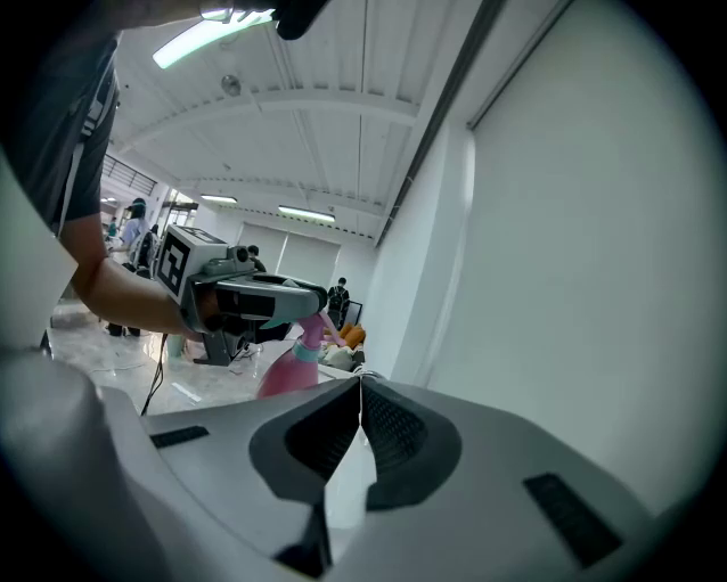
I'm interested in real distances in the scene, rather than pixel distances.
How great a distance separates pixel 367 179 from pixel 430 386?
2.420 meters

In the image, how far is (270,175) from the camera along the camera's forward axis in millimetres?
2434

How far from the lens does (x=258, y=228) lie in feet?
14.016

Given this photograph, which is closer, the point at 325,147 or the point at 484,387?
the point at 484,387

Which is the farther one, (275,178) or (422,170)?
(275,178)

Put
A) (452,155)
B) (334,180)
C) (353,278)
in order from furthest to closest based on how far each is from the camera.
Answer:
(353,278), (334,180), (452,155)

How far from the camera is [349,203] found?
2733mm

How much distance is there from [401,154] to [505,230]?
156.6cm

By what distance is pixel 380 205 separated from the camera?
2.713m

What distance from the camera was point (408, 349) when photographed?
745 millimetres

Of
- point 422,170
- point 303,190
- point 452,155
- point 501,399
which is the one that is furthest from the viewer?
point 303,190

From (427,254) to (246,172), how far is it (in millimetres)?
3504

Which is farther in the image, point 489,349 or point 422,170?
point 422,170

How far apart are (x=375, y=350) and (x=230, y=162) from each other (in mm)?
3612

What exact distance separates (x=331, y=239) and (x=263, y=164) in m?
2.310

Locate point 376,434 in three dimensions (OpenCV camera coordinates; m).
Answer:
(0.008, 0.083, 0.082)

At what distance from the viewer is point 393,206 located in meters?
2.395

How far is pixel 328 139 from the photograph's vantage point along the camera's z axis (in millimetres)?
1505

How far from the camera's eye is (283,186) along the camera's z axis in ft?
8.857

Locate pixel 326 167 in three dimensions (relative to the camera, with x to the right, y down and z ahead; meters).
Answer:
(-0.506, -1.693, 2.045)

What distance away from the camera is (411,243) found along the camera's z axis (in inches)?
42.86

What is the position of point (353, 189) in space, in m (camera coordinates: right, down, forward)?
(-0.149, -1.573, 2.438)

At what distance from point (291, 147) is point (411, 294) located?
92.24 inches
